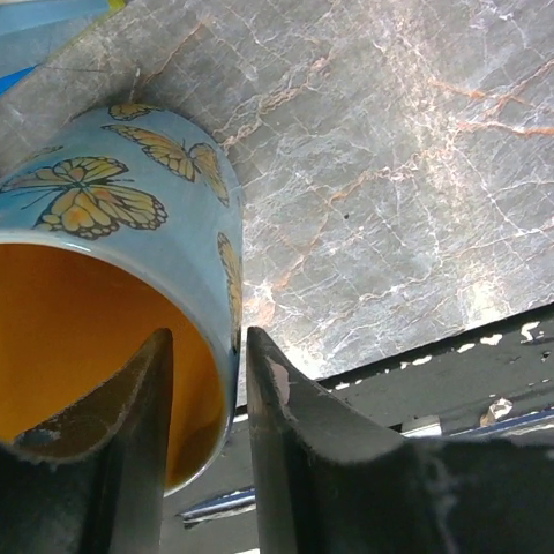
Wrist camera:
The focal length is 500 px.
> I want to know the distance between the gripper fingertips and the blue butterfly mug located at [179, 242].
Approx. 1.8 in.
